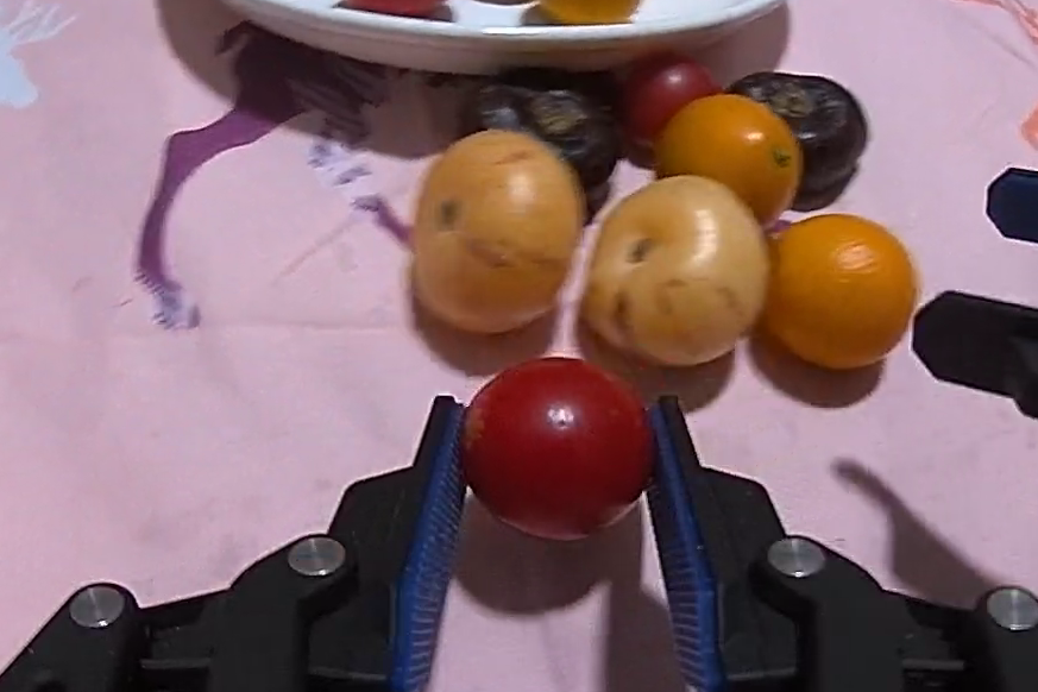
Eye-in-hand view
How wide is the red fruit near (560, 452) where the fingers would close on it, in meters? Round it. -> 0.03 m
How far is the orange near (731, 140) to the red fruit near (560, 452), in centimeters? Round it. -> 9 cm
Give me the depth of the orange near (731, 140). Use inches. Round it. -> 7 in
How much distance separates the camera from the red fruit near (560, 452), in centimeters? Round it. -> 10 cm
